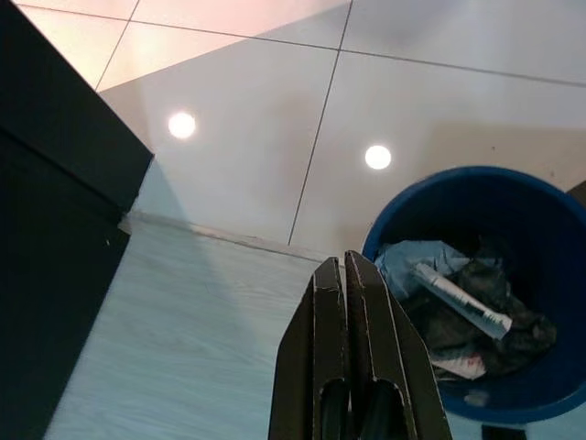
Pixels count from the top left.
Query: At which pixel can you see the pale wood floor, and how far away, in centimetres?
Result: [193, 340], 68.8cm
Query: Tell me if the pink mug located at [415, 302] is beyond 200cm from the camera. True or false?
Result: not found
